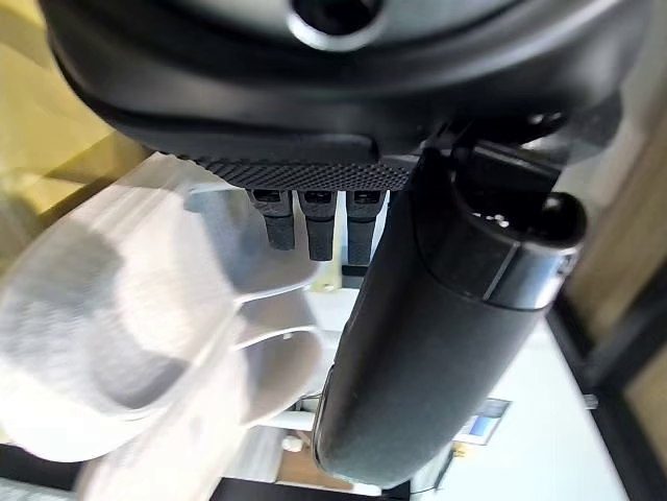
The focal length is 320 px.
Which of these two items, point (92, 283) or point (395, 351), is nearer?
point (395, 351)

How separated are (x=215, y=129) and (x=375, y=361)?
56mm

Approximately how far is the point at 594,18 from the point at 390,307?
0.05m

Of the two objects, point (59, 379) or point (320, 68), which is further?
point (59, 379)

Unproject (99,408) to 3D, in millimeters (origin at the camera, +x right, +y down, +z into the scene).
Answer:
(-90, 53, 114)

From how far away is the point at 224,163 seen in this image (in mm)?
71

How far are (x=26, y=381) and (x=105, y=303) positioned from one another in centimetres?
3.6

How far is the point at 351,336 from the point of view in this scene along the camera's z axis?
3.07 inches

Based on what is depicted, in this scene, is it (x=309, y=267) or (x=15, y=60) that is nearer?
(x=15, y=60)

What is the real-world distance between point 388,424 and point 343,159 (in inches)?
2.53

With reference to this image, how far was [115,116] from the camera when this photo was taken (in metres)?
0.05

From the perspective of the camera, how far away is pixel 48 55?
0.12 meters

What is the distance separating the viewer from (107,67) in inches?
1.77

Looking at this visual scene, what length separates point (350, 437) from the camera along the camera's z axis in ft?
0.29

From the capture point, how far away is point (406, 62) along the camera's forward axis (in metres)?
0.04

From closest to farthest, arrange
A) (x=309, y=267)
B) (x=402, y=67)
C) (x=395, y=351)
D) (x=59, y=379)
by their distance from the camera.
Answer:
(x=402, y=67)
(x=395, y=351)
(x=59, y=379)
(x=309, y=267)

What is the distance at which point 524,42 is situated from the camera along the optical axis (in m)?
0.04

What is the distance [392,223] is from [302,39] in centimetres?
3.3

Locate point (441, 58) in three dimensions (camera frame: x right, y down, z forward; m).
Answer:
(0.012, -0.026, 0.041)

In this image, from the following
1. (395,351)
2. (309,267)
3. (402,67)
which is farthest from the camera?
(309,267)

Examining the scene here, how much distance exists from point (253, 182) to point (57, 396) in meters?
0.10

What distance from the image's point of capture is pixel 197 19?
0.04 m

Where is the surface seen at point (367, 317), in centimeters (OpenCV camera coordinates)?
(0.4, 1.2, 7.0)
